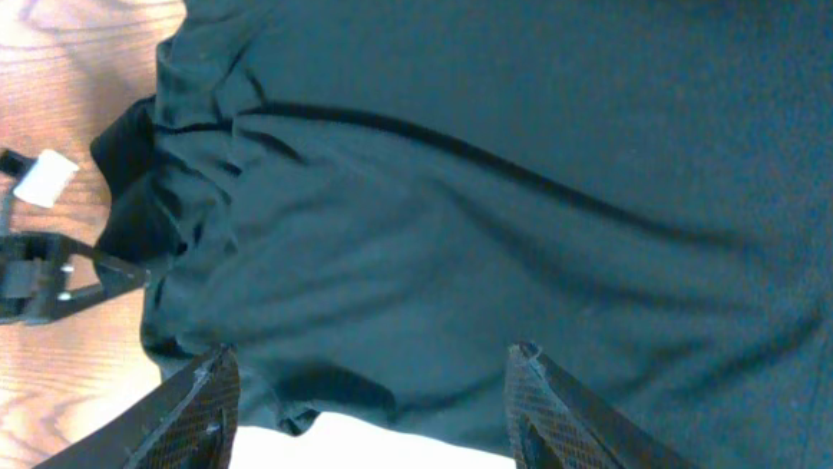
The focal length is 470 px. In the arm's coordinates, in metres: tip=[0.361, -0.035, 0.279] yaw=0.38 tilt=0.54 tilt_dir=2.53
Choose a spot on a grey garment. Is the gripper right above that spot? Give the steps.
Grey garment: at (466, 154)
Spot straight below the gripper: (485, 258)
Error right in the image ≈ -0.016 m
Error up in the image ≈ 0.084 m
Image right, in the arm's axes = (cos(yaw), sin(yaw)) = (cos(0.38), sin(0.38)) = (0.929, 0.371)
Image up, in the arm's axes = (-sin(yaw), cos(yaw)) = (-0.371, 0.929)
Move = error right × image right + error up × image up = -0.016 × (0.929, 0.371) + 0.084 × (-0.371, 0.929) = (-0.046, 0.072) m
New position = tip + move = (0.361, -0.035) + (-0.046, 0.072) = (0.315, 0.037) m
Distance to move = √((-0.046)² + 0.072²) = 0.085 m
Lined up (within 0.02 m)? 0.085 ≥ 0.02, so no
